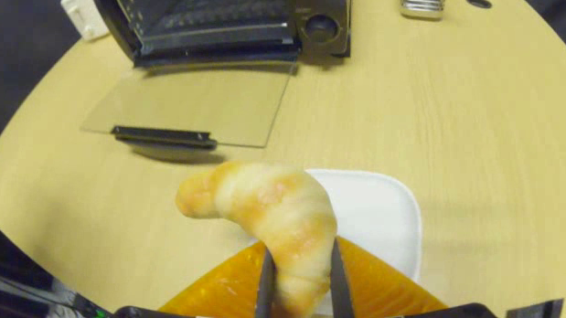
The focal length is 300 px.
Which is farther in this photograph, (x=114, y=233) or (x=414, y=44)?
(x=414, y=44)

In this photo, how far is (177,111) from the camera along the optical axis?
0.363 metres

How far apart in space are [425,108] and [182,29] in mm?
372

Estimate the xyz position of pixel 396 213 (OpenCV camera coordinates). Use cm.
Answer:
(9.7, 5.5, 23.6)

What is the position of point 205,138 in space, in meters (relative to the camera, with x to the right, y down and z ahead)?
(-0.078, -0.022, 0.285)

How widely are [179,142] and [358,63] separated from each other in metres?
0.246

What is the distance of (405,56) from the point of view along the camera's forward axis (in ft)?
1.129

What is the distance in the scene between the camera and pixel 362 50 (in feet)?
1.198

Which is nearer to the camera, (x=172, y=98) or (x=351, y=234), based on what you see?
(x=351, y=234)

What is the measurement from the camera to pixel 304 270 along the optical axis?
12.8 cm

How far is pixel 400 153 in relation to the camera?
0.889 feet

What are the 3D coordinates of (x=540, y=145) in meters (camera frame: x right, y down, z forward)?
(0.282, -0.006, 0.227)

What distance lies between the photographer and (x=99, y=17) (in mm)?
515

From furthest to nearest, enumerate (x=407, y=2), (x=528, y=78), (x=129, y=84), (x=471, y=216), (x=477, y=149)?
1. (x=129, y=84)
2. (x=407, y=2)
3. (x=528, y=78)
4. (x=477, y=149)
5. (x=471, y=216)

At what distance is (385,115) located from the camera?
30.0 centimetres

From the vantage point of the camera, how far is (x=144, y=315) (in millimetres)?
71

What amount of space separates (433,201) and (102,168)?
388mm

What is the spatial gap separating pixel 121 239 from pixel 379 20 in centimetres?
49.8

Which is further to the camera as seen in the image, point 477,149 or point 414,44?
point 414,44

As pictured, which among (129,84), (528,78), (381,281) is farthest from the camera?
(129,84)

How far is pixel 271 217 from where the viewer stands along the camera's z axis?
5.45 inches

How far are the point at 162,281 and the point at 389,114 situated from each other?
0.306 meters

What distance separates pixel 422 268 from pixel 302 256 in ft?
0.457
